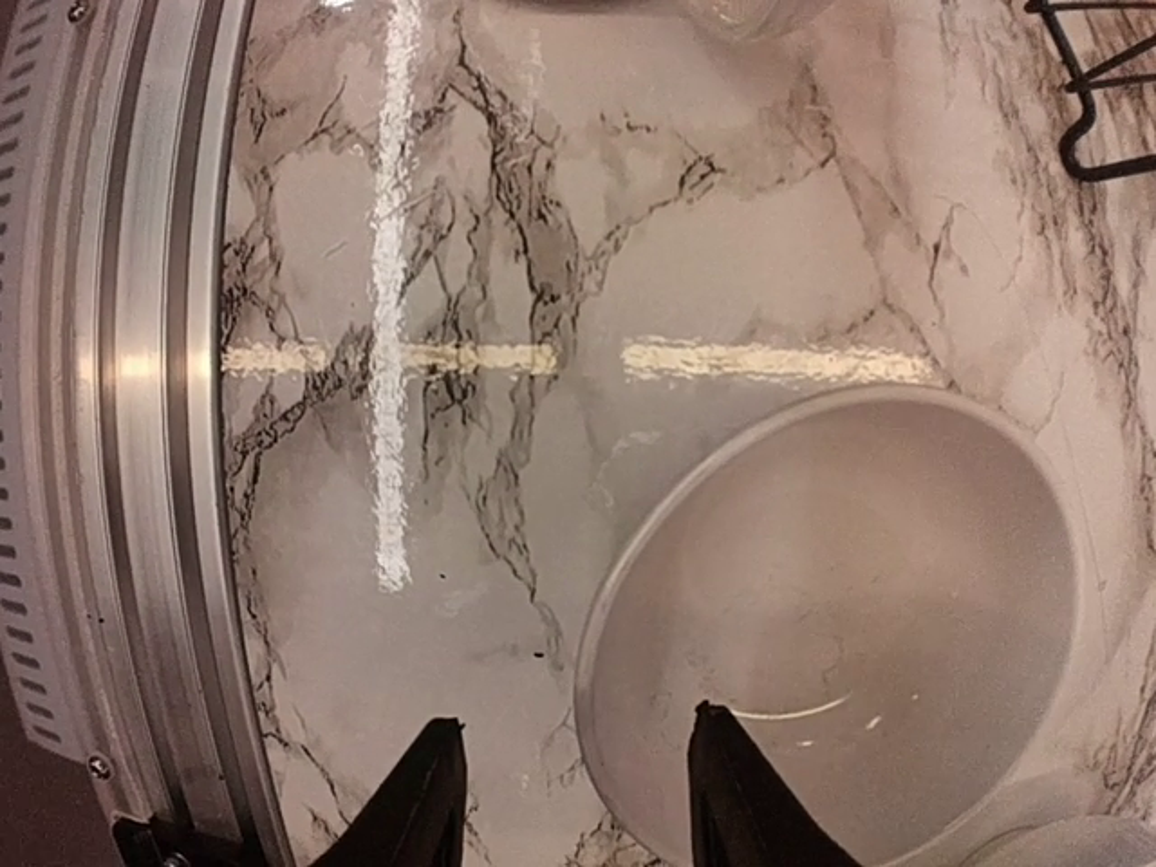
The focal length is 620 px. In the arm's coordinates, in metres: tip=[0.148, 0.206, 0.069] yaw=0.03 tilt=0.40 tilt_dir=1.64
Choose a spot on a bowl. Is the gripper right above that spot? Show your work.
Bowl: pixel (857, 578)
Going straight down, the gripper lands at: (577, 613)
Offset right in the image ≈ 0.074 m
Offset up in the image ≈ 0.008 m
Image right, in the arm's axes = (cos(yaw), sin(yaw)) = (cos(0.03), sin(0.03)) = (1.000, 0.030)
Image up, in the arm's axes = (-sin(yaw), cos(yaw)) = (-0.030, 1.000)
Move = offset right · image right + offset up · image up = 0.074 · (1.000, 0.030) + 0.008 · (-0.030, 1.000) = (0.074, 0.010) m
Target = tip + move = (0.148, 0.206) + (0.074, 0.010) = (0.222, 0.216) m
Distance to move = √(0.074² + 0.010²) = 0.075 m
Lined up (within 0.02 m)? 0.075 ≥ 0.02, so no
